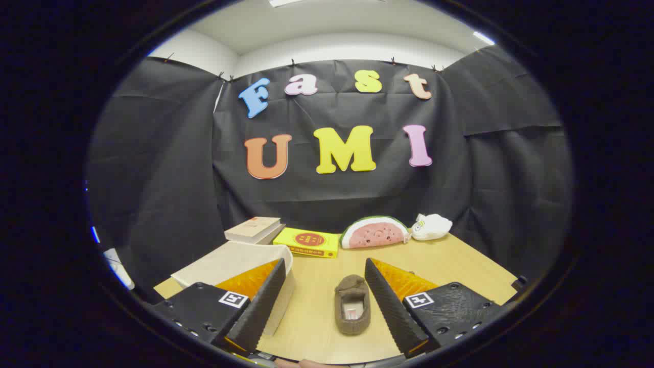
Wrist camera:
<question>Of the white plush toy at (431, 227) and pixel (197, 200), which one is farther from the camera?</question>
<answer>The farther one is pixel (197, 200).</answer>
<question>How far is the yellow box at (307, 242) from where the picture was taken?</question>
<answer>Its depth is about 62.9 centimetres.</answer>
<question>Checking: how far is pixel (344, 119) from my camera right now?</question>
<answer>94.9 centimetres from the camera.</answer>
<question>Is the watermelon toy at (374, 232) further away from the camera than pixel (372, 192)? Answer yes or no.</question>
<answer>no</answer>
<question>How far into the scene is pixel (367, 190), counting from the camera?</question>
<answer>Pixel (367, 190) sits about 95.7 centimetres away.</answer>
